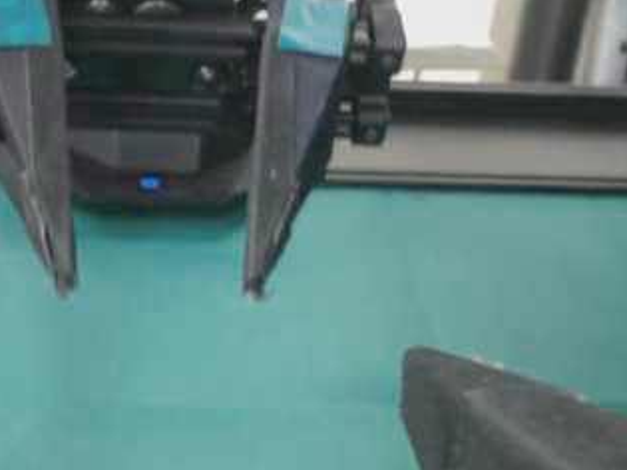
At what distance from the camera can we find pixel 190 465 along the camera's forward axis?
57.5cm

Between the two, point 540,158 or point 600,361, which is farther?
point 540,158

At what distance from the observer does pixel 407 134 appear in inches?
37.17

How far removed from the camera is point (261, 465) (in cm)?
57.9

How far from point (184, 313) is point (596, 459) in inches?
23.46

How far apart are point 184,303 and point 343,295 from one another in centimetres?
8.9

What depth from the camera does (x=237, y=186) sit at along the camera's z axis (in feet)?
2.64

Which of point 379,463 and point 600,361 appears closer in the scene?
point 379,463

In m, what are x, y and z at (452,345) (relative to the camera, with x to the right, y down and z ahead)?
(0.073, 0.058, 0.682)

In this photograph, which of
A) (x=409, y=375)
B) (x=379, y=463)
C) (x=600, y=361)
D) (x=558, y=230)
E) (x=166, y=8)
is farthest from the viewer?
(x=558, y=230)

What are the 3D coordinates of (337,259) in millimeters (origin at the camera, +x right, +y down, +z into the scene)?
(14, 15, 761)

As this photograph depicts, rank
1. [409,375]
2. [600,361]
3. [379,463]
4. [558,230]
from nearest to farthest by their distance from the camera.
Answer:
[409,375] → [379,463] → [600,361] → [558,230]

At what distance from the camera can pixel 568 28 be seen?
237.9 centimetres

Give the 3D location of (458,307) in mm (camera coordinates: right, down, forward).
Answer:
(80, 40, 718)

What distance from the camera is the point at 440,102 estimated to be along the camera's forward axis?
38.86 inches

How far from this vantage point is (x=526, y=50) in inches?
93.64

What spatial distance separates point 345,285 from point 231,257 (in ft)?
0.23

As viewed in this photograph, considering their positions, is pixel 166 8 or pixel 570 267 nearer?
pixel 166 8

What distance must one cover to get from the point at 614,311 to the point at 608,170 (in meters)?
0.20

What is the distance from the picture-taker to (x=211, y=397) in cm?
62.6

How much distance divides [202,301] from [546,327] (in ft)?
0.61

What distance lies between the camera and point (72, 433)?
59.2cm

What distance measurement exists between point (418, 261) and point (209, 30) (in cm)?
39.7
